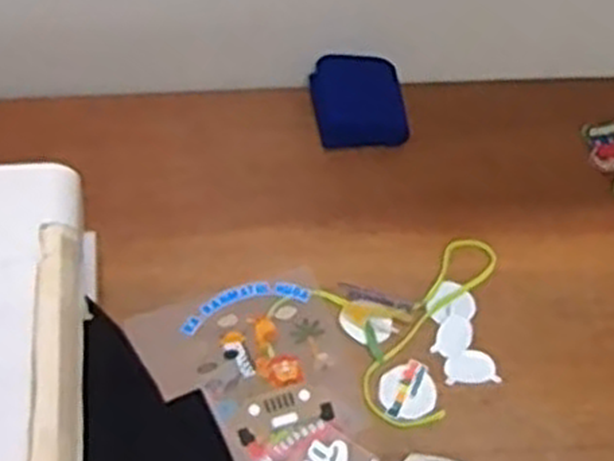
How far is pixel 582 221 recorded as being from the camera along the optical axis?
104.4cm

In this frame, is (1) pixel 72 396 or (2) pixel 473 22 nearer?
(1) pixel 72 396

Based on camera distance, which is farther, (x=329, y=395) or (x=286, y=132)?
(x=286, y=132)

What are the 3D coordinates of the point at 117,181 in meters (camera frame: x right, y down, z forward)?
(-0.222, -0.058, 1.029)

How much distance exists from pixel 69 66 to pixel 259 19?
24.0 cm

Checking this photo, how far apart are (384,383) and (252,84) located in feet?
1.415

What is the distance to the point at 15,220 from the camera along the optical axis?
2.479 ft

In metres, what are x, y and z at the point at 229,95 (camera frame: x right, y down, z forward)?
(-0.099, -0.173, 1.120)

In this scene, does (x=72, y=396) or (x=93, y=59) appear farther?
(x=93, y=59)

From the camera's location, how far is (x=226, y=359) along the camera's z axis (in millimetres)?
898

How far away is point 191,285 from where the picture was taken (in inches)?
37.33

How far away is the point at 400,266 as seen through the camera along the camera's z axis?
38.67 inches

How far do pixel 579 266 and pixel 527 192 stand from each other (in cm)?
11.5

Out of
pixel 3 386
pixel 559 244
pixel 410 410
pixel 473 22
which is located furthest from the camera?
pixel 473 22

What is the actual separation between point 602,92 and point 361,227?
1.354ft

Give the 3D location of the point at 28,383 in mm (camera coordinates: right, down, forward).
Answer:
(-216, 119, 680)

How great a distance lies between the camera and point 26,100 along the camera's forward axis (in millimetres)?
1102

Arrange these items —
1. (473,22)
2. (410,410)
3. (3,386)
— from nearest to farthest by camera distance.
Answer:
(3,386) → (410,410) → (473,22)

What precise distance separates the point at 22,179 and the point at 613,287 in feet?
2.112

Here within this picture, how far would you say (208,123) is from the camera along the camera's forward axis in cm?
109.0

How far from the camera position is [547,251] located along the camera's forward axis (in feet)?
3.311

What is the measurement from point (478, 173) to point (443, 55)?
175 mm

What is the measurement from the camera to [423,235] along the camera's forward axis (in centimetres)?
100.8
